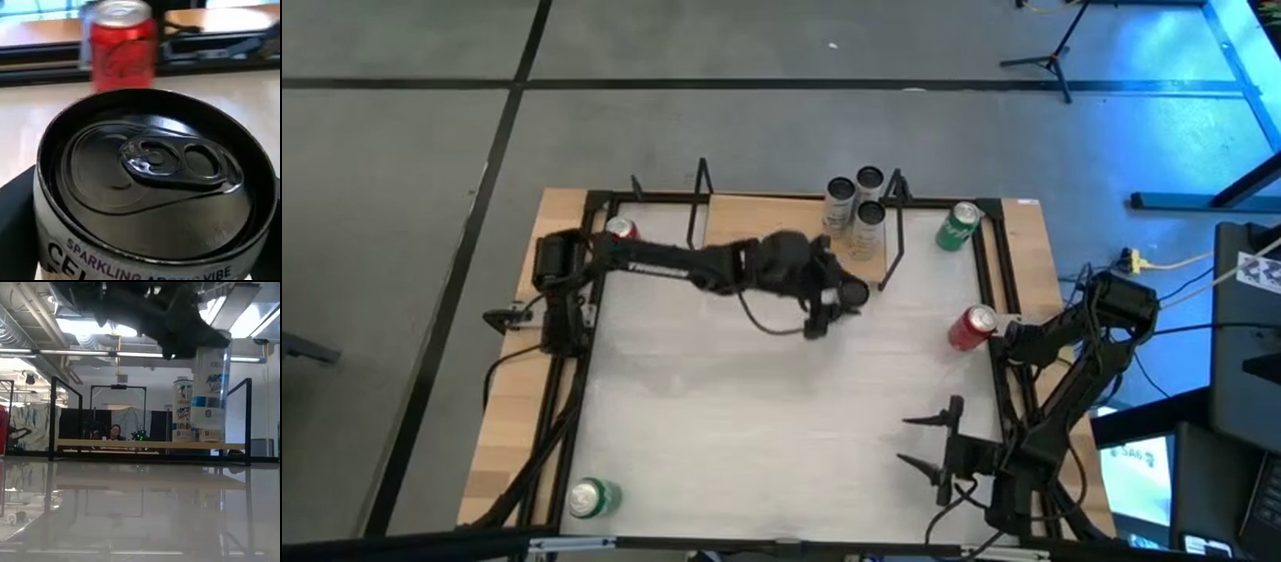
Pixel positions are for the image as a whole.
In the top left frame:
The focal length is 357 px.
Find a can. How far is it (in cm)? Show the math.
Pixel: (153, 197)
Endpoints: (34, 203), (276, 203)
Size in pixels = 276 - 34 = 242 px
Physical size ≈ 5.2 cm
Distance from the camera = focal length × physical size / size in pixels = 357 × 5.2 / 242 = 7.7 cm
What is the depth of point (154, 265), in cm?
6.5
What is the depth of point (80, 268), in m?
0.07
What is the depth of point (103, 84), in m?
0.37
